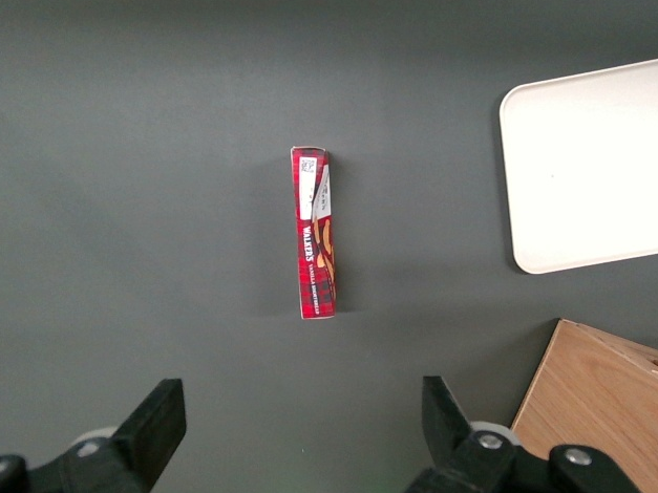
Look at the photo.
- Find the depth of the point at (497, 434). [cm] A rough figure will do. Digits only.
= 10
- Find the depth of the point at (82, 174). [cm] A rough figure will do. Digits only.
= 58
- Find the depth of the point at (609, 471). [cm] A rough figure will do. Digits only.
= 9
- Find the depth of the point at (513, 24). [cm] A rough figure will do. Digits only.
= 54
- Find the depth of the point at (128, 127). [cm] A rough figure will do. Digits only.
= 57
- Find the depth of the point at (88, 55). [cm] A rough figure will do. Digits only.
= 56
